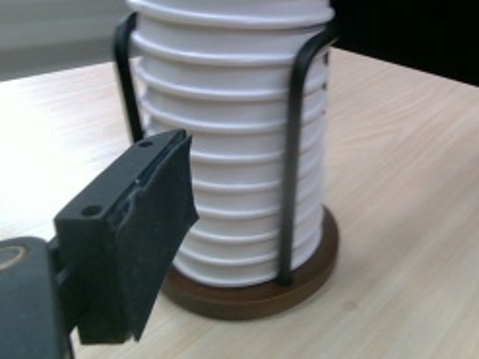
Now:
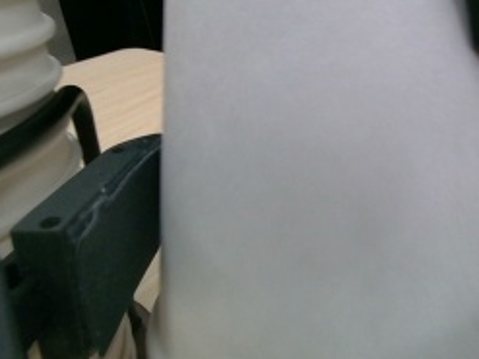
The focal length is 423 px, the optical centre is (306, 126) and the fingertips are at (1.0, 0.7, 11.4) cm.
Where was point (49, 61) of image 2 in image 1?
[327, 7]
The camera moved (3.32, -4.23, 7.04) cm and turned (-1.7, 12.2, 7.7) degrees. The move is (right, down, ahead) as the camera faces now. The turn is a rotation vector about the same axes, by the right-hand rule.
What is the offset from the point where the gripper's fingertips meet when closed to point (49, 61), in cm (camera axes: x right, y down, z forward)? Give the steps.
Match in image 1: (327, 7)
Lens distortion: small
Without the rotation = (327, 7) rotated by (1.7, -12.2, -7.7) degrees = (219, -4)
Parallax in x = 219 − 49 = 170 px
Pixels from centre = 219 − 306 = -87 px
Depth = (focal length × move right − pixels from centre × move ahead) / parallax = (423 × 3.32 − (-87) × 7.04) / 170 = (1404.36 − (-612.48)) / 170 = 2016.84 / 170 = 11.9 cm
Right of the camera = (x − centre x) × depth / focal length = (49 − 306) × 11.9 / 423 = -7.2 cm
Down from the camera = (y − centre y) × depth / focal length = (61 − 126) × 11.9 / 423 = -1.8 cm
Offset = (right, down, depth) − fingertips = (-7.2, -1.8, 11.9) − (1.0, 0.7, 11.4) = (-8.2, -2.5, 0.5) cm
Between the fingers? no
